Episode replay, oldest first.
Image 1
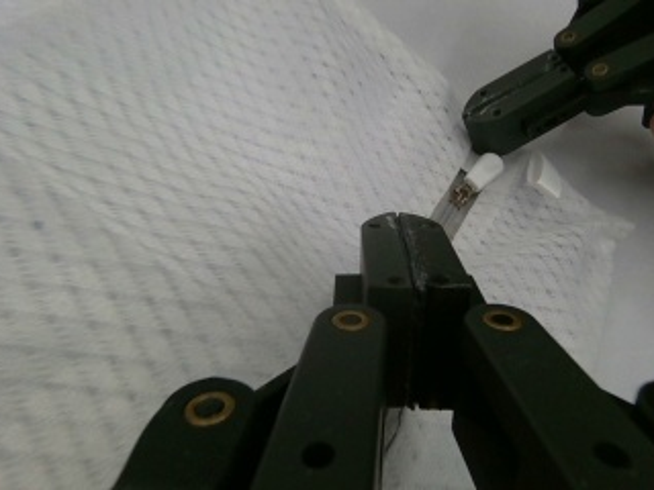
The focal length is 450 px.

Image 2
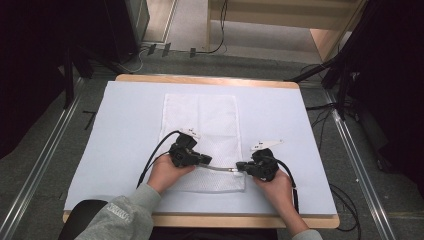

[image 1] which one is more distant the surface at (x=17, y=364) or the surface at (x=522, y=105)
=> the surface at (x=522, y=105)
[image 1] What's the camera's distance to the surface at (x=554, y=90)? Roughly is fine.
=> 15 cm
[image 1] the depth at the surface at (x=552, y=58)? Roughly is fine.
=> 16 cm
